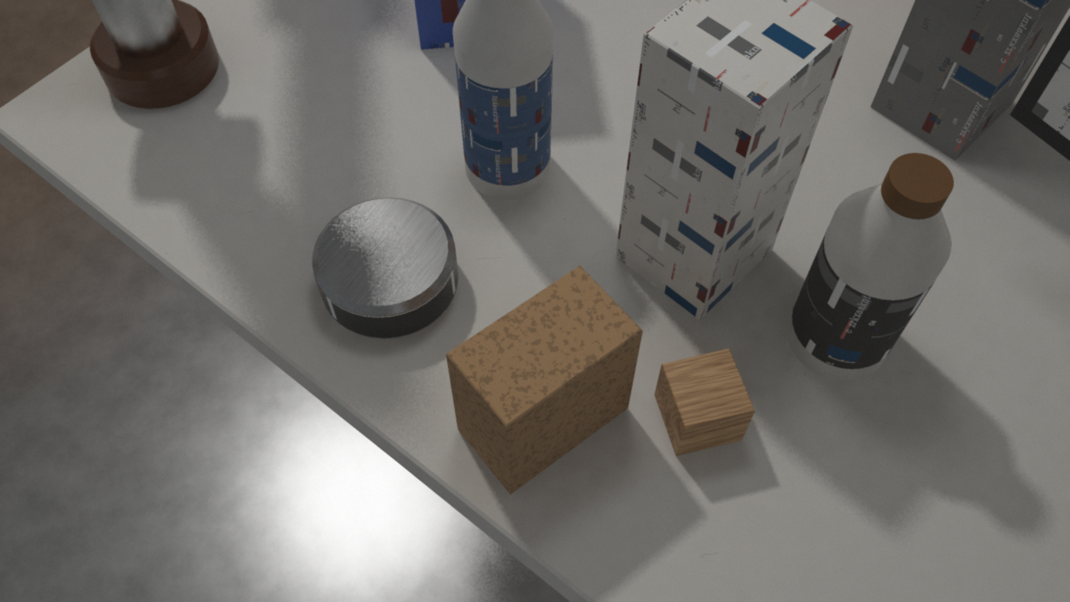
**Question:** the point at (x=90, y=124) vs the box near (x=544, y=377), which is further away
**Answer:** point at (x=90, y=124)

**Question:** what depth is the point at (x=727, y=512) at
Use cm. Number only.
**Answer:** 54

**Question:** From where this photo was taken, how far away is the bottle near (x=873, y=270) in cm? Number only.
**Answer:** 49

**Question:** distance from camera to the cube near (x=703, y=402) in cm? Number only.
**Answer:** 53

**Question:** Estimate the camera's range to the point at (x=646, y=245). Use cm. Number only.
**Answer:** 59

